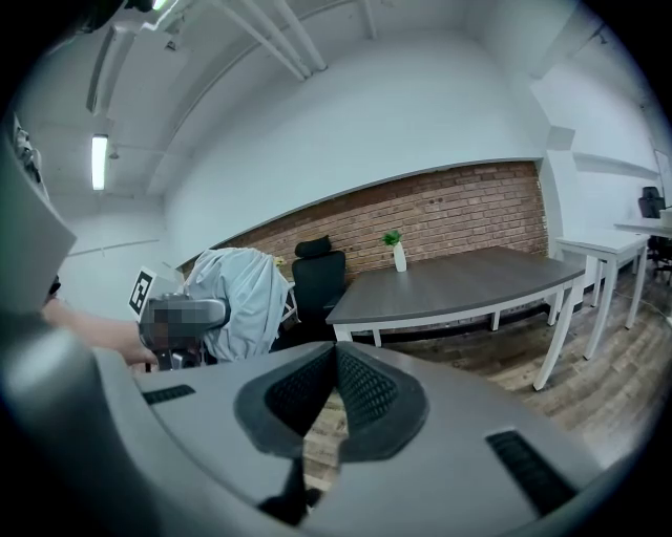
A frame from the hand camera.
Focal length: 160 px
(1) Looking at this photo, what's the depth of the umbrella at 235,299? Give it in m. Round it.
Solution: 0.15
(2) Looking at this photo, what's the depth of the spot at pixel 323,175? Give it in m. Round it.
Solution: 1.20
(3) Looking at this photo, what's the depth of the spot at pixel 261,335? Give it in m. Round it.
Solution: 0.16
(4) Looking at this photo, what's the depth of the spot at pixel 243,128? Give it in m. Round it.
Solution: 1.37
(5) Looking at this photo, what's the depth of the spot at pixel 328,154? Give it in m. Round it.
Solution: 1.15
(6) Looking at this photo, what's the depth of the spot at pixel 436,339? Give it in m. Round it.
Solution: 1.27
